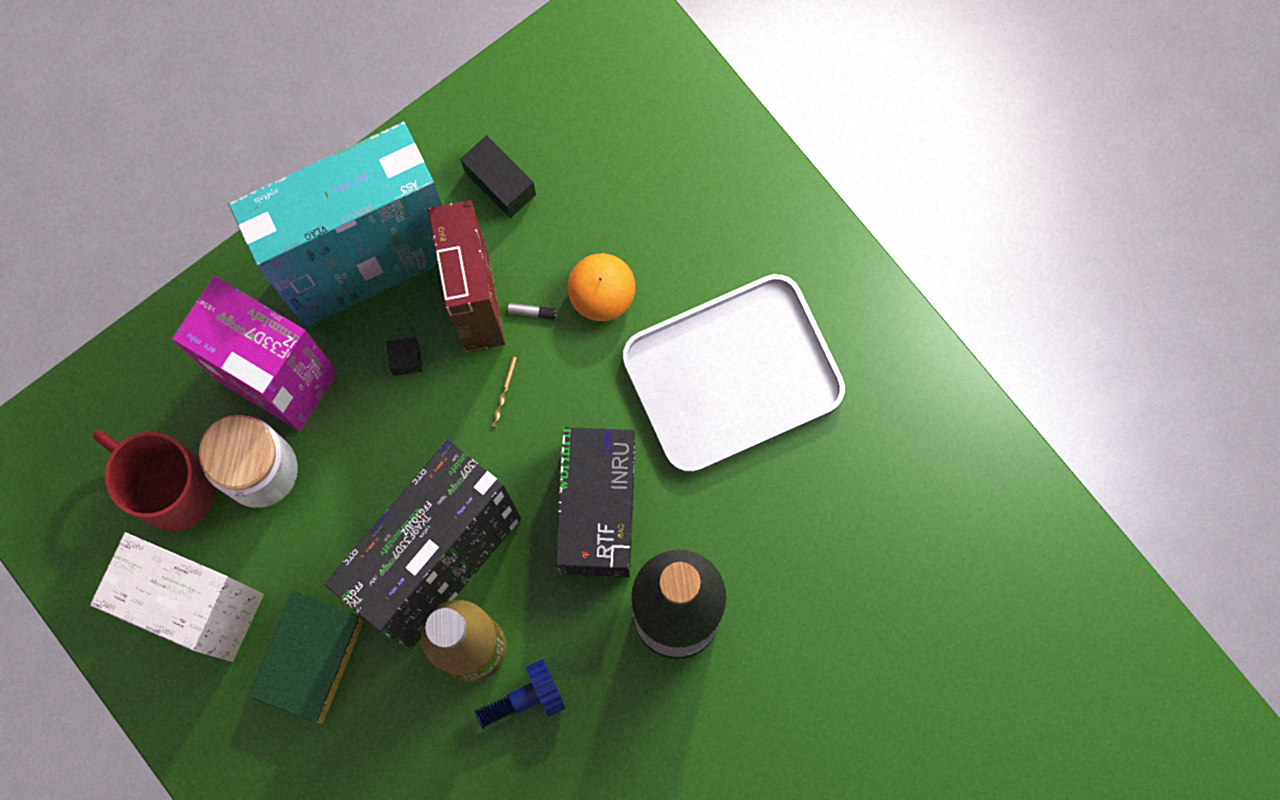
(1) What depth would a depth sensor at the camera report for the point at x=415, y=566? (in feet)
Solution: 5.1 feet or so.
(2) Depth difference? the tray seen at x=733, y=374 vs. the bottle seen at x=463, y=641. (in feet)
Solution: About 0.8 feet.
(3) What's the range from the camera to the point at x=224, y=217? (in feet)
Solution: That's 8.9 feet.
